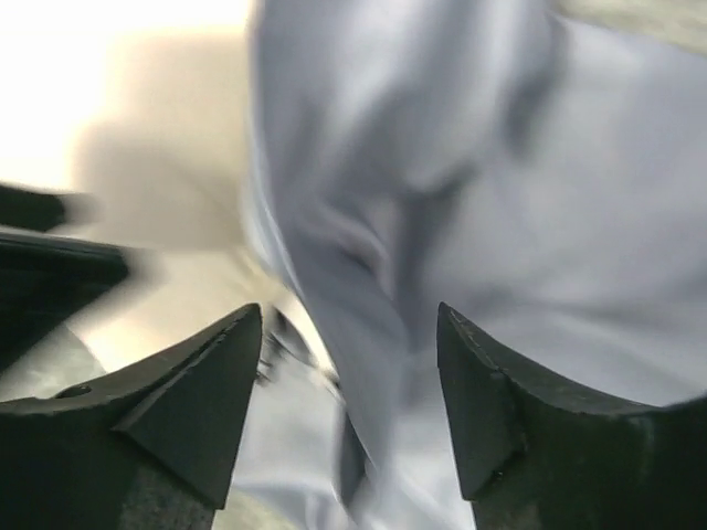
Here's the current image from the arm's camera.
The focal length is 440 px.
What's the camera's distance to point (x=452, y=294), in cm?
24.6 cm
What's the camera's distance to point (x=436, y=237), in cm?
24.0 cm
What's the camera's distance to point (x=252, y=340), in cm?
13.9 cm
